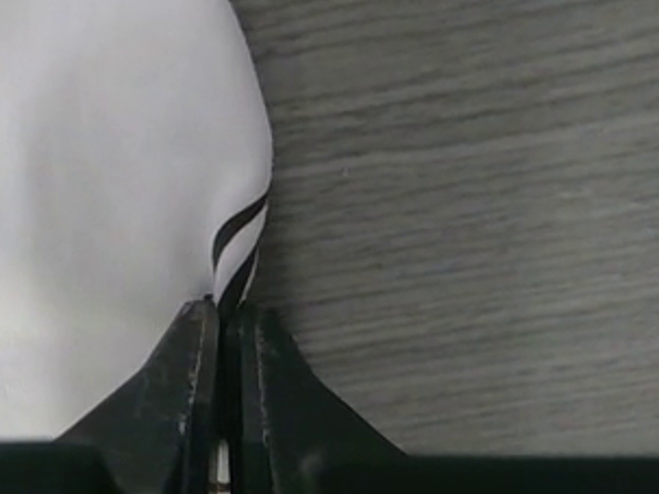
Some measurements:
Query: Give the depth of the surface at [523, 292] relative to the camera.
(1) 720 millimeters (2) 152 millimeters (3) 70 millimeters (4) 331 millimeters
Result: 2
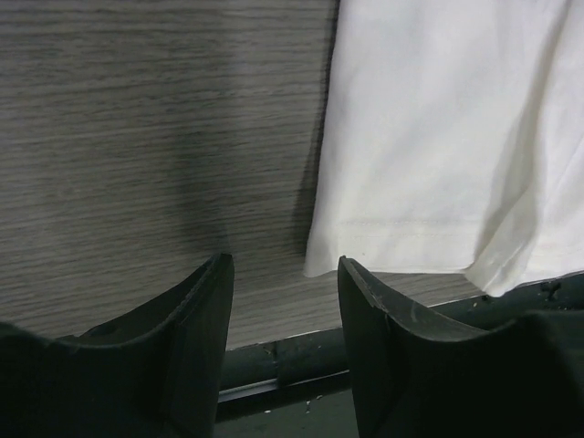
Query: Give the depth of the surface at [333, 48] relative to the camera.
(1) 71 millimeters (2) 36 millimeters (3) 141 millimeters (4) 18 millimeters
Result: 3
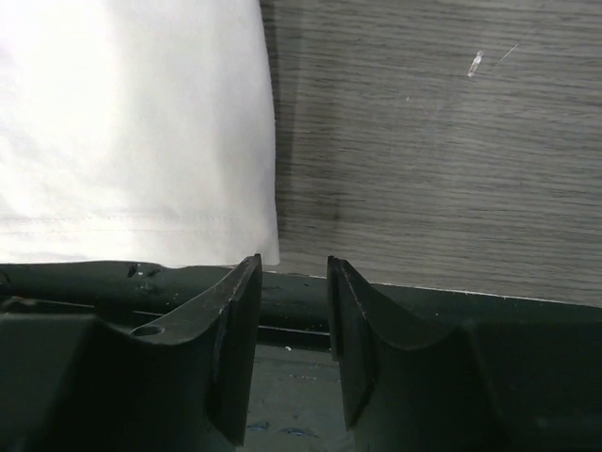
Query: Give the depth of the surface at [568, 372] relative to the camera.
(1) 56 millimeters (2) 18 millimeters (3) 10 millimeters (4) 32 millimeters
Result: 4
